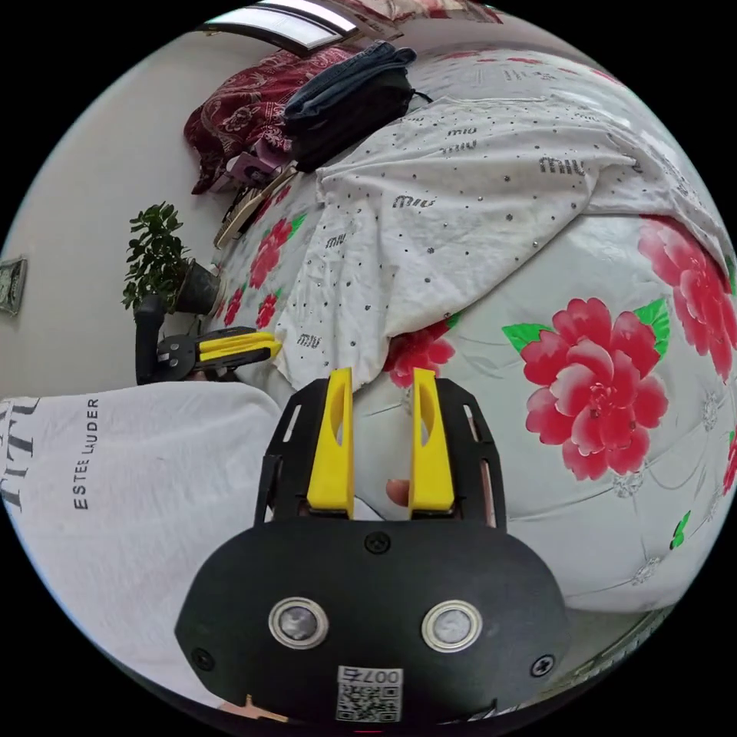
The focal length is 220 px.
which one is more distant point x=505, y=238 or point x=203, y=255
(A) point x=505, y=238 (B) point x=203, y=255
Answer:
B
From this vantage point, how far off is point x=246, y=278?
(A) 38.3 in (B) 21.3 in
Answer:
B
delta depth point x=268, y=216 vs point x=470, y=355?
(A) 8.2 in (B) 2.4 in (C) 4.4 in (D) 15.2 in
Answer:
D
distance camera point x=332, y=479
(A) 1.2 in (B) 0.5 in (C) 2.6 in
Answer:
C
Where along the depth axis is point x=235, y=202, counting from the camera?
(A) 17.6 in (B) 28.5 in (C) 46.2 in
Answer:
B
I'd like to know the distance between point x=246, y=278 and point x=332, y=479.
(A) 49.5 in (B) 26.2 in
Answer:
B
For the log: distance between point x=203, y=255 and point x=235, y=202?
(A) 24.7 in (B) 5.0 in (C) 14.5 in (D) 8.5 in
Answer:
C
